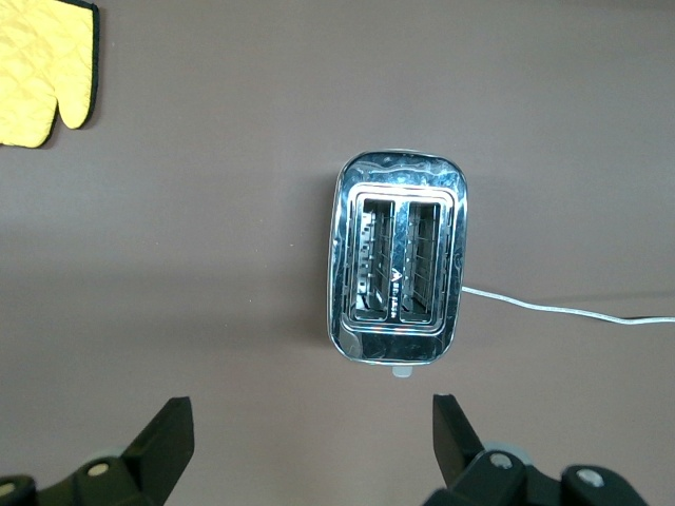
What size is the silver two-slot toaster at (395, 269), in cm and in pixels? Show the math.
Actual size ~ 24.9 cm
Edges: (389, 365), (403, 151)
Apparent size = sqrt((403 - 389)**2 + (365 - 151)**2) = 214 px
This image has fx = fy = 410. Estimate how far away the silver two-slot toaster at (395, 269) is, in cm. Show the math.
Distance from the camera = focal length * actual size / apparent size = 410 * 24.9 / 214 = 47.7 cm
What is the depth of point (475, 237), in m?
0.653
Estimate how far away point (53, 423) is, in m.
0.667
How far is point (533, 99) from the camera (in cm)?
63.4
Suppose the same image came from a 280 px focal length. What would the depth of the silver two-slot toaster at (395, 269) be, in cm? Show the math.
Distance from the camera = focal length * actual size / apparent size = 280 * 24.9 / 214 = 32.6 cm
